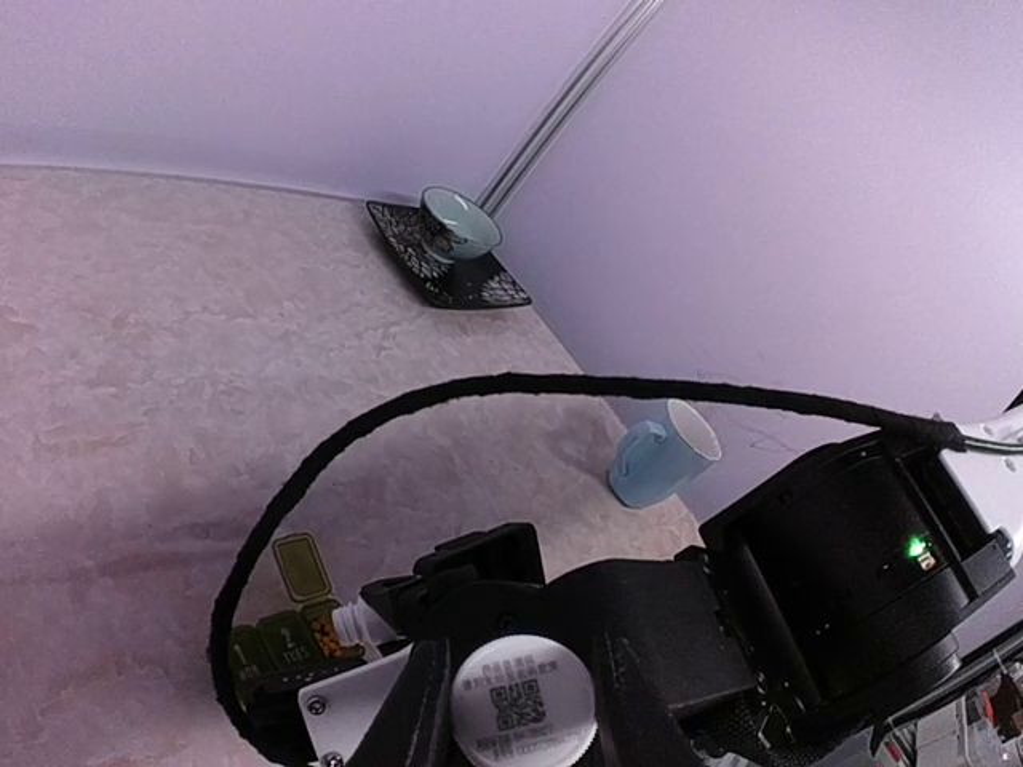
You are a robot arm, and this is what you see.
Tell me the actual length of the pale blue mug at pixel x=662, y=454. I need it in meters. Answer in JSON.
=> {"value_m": 0.126}
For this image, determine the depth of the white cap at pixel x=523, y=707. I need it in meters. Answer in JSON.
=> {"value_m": 0.077}
